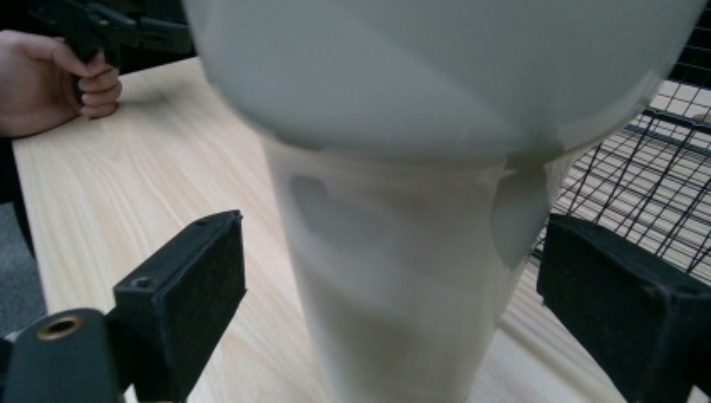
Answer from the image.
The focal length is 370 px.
**What's the z-distance of point (197, 78) from the camera? Answer in centimetres.**
About 45.9 cm from the camera.

**Give an estimate of the distance between point (91, 120) and point (153, 382). Answer in centimetres.**
The distance is about 41.9 cm.

**How far back from the lens is point (91, 120)? Answer in centimetres.**
About 38.3 cm.

**Which is the closer of the two, point (669, 240) or point (185, 170)?**
Pretty sure it's point (669, 240).

**Need depth of point (113, 195) from the camera. Answer in centimetres.**
Maybe 28.1 cm.

**What's the camera's distance to point (153, 382)? Answer in centimetres.**
6.3 cm.

**depth of point (129, 286)
Answer in centimetres.**
About 6.1 cm from the camera.

**Using depth, how far is point (197, 78) from point (185, 170)? Answer in centimetres.**
21.1 cm or so.

